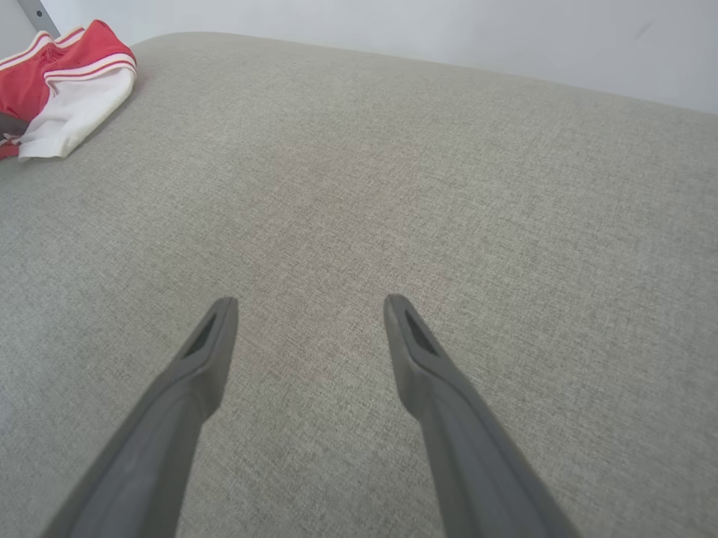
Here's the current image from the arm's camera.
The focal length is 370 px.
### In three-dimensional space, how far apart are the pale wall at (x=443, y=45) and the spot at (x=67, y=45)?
16.4 inches

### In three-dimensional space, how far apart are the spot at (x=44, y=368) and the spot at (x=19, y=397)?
0.7 inches

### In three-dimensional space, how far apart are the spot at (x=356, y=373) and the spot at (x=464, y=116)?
7.6 inches

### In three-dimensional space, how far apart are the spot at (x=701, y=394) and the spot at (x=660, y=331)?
1.0 inches

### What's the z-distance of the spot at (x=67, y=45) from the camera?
12.8 inches

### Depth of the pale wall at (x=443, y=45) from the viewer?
18.8 inches

